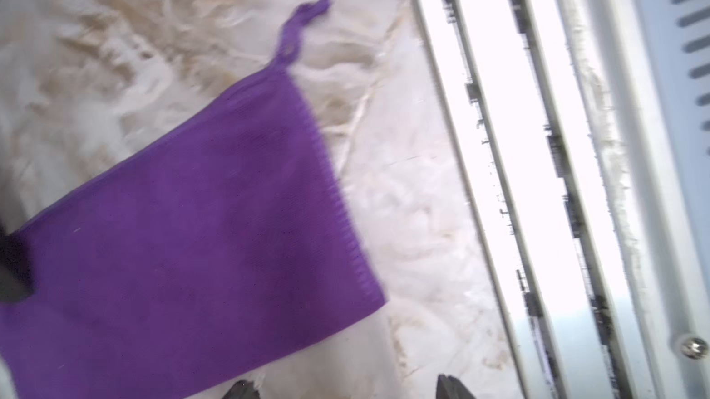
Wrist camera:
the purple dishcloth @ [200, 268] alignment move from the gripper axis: 9.4 cm to the left; 2.6 cm down.
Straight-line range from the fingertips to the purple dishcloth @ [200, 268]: 13.8 cm.
